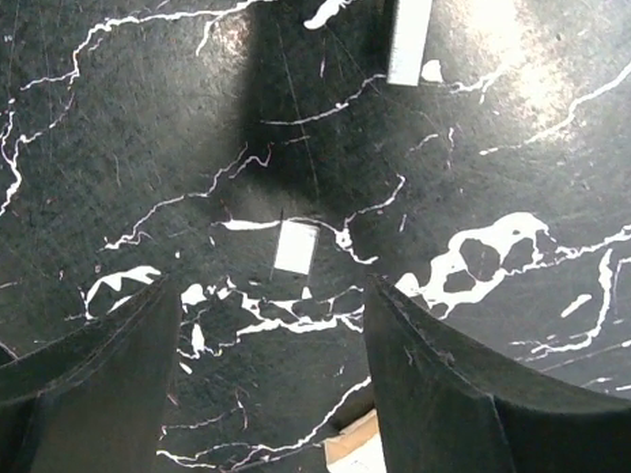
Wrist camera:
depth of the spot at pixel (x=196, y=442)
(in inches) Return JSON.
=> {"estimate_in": 9.1}
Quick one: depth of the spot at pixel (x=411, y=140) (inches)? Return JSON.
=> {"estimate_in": 6.1}
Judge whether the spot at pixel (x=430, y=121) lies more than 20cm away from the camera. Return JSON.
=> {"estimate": false}
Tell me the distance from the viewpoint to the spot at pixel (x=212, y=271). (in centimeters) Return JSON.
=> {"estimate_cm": 18.4}
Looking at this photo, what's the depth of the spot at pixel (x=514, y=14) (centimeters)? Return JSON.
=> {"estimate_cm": 13.6}
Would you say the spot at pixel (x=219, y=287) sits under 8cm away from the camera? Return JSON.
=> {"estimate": false}
